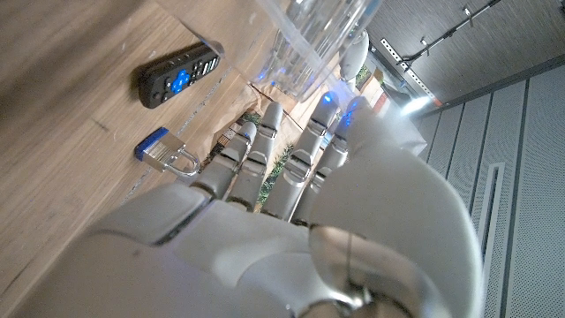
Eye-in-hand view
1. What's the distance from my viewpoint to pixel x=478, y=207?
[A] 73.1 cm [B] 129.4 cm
[B] 129.4 cm
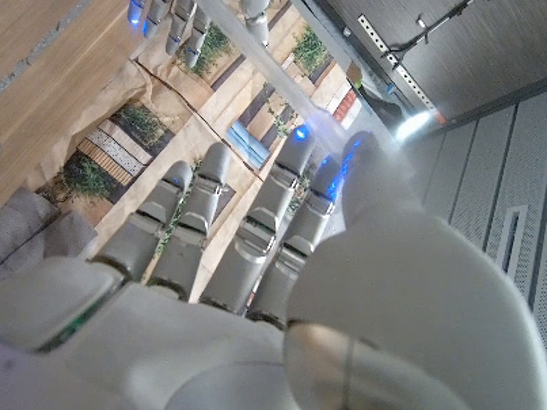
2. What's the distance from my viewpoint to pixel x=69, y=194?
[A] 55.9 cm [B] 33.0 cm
[A] 55.9 cm
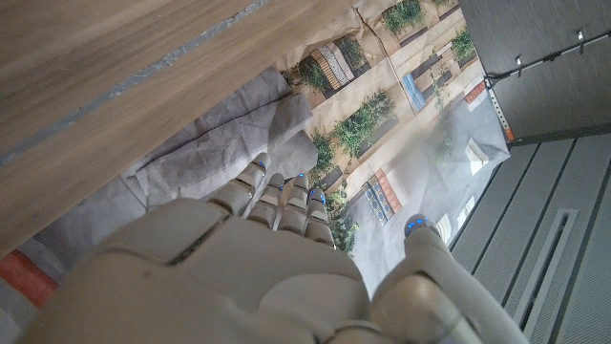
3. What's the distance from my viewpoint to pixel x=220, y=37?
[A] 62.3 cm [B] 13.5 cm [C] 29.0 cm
[C] 29.0 cm
